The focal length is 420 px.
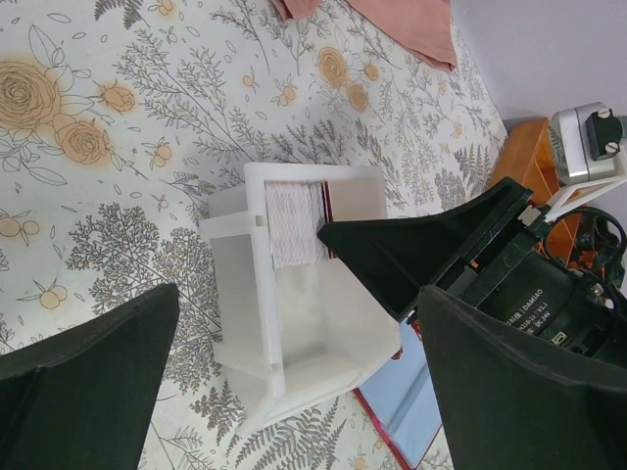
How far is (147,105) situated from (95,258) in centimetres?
11.0

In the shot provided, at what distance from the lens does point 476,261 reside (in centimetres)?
22.6

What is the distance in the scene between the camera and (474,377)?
0.335 feet

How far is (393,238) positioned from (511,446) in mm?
175

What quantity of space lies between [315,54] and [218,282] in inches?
9.11

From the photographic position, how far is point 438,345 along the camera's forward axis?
129mm

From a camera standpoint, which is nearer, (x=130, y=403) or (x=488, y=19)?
(x=130, y=403)

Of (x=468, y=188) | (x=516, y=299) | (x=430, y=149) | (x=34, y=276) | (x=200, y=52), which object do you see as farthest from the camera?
(x=468, y=188)

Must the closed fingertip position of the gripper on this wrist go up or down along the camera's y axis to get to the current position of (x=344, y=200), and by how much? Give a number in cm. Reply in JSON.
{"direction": "up", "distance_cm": 4.5}

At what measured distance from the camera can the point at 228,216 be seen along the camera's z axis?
27.8 cm

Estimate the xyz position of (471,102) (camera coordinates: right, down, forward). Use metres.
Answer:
(0.213, -0.179, 0.571)

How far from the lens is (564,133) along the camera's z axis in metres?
0.218

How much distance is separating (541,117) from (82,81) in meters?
0.604

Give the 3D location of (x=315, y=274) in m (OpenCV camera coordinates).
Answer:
(0.002, 0.035, 0.376)

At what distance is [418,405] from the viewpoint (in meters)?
0.443

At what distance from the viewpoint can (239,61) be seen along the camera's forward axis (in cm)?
33.9

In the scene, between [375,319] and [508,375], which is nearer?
[508,375]

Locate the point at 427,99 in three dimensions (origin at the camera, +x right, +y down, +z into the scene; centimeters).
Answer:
(13.5, -16.1, 50.4)

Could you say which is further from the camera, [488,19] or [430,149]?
[488,19]

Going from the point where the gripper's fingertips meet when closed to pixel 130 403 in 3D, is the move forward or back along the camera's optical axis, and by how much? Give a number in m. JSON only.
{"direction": "back", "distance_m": 0.042}

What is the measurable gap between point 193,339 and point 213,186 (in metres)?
0.113

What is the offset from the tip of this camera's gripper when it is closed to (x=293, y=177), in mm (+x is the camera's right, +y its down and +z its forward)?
(-8, -57, 120)

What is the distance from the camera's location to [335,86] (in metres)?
0.407

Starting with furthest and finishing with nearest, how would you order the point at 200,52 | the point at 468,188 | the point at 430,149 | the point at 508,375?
1. the point at 468,188
2. the point at 430,149
3. the point at 200,52
4. the point at 508,375

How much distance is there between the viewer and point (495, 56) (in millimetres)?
593

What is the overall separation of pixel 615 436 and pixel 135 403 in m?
0.105

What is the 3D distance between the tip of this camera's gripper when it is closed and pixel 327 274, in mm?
221
